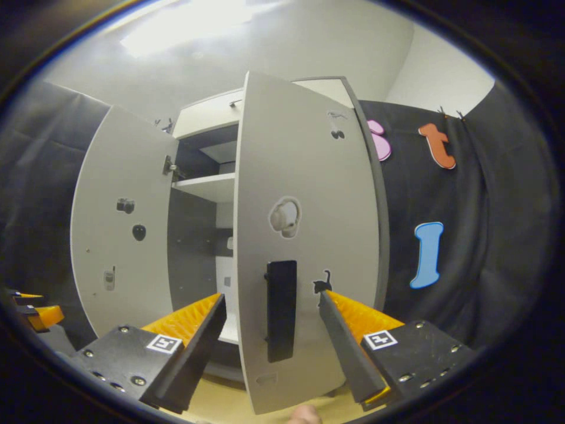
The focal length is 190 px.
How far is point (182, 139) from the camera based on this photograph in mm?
453

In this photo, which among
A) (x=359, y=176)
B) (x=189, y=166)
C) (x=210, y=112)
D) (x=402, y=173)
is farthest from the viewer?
(x=402, y=173)

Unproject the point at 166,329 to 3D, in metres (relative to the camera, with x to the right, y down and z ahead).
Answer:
(-0.067, 0.079, 0.075)

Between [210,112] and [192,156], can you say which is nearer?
[210,112]

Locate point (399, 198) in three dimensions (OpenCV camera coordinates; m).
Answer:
(0.466, -0.062, 0.644)

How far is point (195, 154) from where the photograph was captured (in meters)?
0.552

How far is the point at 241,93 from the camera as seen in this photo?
43.3 cm

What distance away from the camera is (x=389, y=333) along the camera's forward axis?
68 mm

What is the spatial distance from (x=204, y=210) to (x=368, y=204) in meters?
0.534

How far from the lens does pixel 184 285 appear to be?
1.544 ft

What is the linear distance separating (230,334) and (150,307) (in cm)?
21.6

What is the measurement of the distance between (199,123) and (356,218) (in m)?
0.483

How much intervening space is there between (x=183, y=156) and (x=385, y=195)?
0.544 meters

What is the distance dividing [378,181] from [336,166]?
0.111 m

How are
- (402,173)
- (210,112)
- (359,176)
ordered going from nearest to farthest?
(359,176)
(210,112)
(402,173)

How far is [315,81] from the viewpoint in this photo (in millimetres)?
398

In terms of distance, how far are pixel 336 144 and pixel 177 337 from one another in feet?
1.136

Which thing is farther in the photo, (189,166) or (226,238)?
(226,238)

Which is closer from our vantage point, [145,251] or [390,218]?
[145,251]

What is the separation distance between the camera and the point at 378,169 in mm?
335

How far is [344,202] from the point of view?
11.21 inches

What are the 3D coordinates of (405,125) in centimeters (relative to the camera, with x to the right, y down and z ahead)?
(56.9, -45.1, 64.7)

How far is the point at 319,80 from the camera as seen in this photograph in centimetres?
39.6
